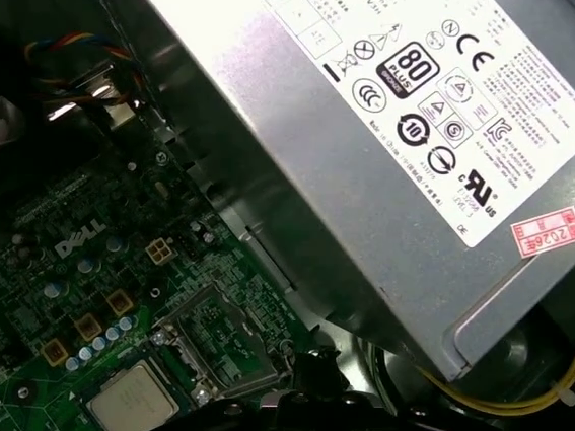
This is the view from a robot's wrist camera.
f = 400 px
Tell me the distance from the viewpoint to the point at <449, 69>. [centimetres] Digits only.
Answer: 8.3
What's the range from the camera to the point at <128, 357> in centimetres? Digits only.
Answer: 19.7
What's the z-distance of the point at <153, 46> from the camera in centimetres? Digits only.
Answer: 10.7
